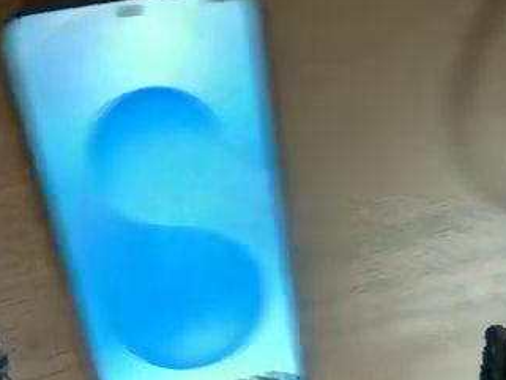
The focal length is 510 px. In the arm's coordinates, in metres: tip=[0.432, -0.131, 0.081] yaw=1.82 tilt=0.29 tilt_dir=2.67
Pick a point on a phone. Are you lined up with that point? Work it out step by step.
Phone: at (139, 71)
Where the gripper would land: (201, 220)
Offset right in the image ≈ -0.019 m
Offset up in the image ≈ 0.048 m
Image right, in the arm's axes = (cos(yaw), sin(yaw)) = (cos(1.82), sin(1.82)) = (-0.247, 0.969)
Image up, in the arm's axes = (-sin(yaw), cos(yaw)) = (-0.969, -0.247)
Move = offset right · image right + offset up · image up = -0.019 · (-0.247, 0.969) + 0.048 · (-0.969, -0.247) = (-0.042, -0.030) m
New position = tip + move = (0.432, -0.131) + (-0.042, -0.030) = (0.390, -0.161) m
Length of the move = √((-0.042)² + (-0.030)²) = 0.052 m
Lined up (within 0.02 m)? 0.052 ≥ 0.02, so no
